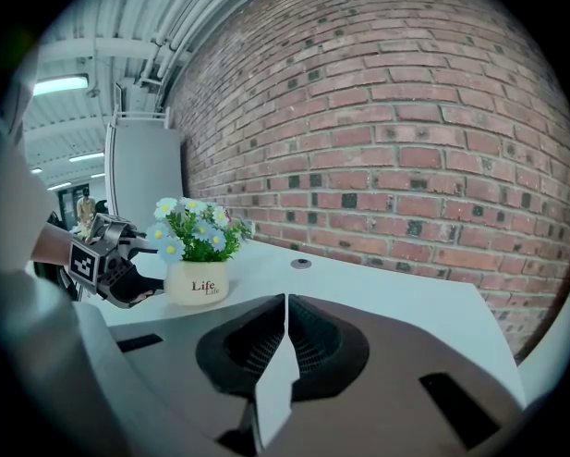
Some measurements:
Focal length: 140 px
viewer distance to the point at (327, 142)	13.7 inches.
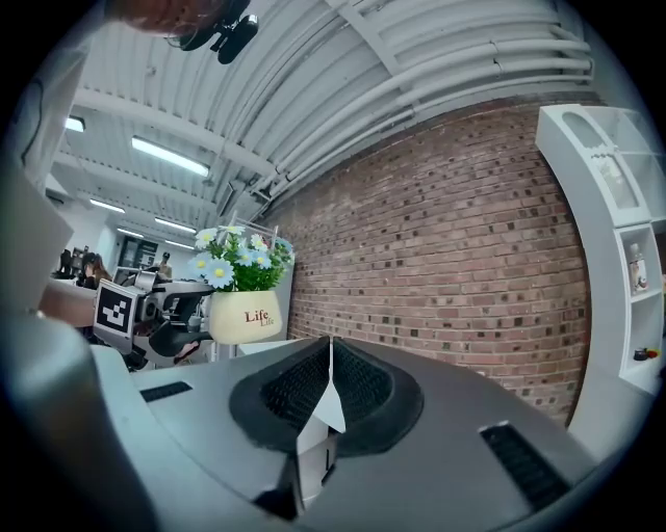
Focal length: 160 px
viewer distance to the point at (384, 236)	40.9 inches.
